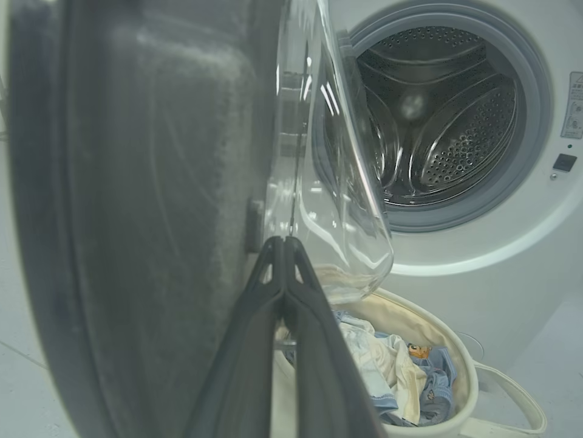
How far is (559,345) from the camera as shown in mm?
744

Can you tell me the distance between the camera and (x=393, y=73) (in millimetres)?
714

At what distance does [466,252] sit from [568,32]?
33.2cm

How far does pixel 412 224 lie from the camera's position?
0.526m

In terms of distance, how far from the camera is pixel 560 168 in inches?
15.97

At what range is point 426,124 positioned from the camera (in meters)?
0.756

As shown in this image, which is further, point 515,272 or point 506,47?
point 515,272

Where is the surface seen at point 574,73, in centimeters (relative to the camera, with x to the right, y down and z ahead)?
(35.1, -18.0, 35.2)

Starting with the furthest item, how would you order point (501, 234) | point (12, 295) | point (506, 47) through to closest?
point (12, 295)
point (501, 234)
point (506, 47)

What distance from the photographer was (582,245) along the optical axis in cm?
42.5

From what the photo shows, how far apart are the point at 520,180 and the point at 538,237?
92 mm

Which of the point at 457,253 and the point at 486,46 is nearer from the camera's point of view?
the point at 486,46

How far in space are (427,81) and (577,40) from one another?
386 millimetres

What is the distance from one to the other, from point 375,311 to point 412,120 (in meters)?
0.492

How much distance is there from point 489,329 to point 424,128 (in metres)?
0.484

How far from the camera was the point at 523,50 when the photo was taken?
0.359 meters

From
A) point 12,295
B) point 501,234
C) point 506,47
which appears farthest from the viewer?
point 12,295

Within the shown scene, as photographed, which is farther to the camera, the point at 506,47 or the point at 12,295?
the point at 12,295

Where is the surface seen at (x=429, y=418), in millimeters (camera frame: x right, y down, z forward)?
(184, 268, 402)

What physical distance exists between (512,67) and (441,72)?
357 mm

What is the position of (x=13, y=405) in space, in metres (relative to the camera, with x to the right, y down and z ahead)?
(-0.479, 0.322, 0.496)

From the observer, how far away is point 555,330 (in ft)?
2.578

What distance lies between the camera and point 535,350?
722 millimetres
